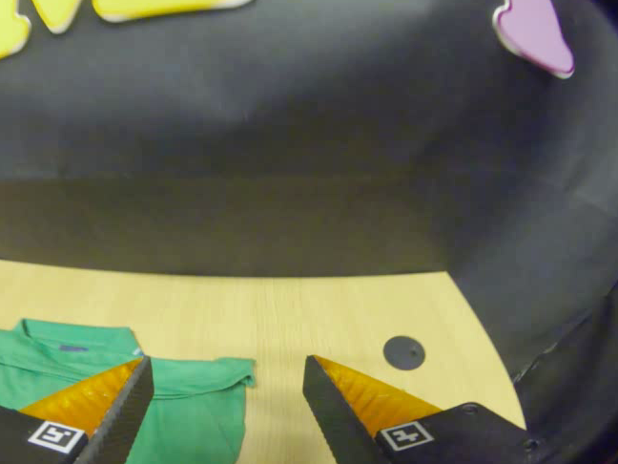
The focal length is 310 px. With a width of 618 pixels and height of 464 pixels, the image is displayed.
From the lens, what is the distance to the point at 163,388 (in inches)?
9.09

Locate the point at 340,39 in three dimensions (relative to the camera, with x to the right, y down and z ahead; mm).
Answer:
(38, -172, 199)

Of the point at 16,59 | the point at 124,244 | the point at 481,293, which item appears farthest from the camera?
the point at 481,293

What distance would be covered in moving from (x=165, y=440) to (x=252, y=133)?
31.5 cm

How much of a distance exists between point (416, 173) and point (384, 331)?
20.9cm

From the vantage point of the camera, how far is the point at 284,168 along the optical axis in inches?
10.86

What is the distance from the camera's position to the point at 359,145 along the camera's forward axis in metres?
0.270

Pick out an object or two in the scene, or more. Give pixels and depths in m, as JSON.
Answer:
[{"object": "wooden table", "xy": [206, 310], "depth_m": 0.335}, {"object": "green shirt", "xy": [187, 433], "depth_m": 0.196}]

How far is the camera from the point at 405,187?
315 millimetres

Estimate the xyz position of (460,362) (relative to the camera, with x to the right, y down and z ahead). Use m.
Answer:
(0.201, 0.176, 0.316)

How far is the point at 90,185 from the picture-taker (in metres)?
0.246

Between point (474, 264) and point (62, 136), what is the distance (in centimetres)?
56.9

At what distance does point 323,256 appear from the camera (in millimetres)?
385

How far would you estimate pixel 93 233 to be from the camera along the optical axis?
294 mm

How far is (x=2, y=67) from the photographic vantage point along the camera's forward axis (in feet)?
0.466

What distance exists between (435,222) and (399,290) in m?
0.123

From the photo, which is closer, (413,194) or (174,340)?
(174,340)

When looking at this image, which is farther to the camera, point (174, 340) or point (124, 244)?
point (124, 244)
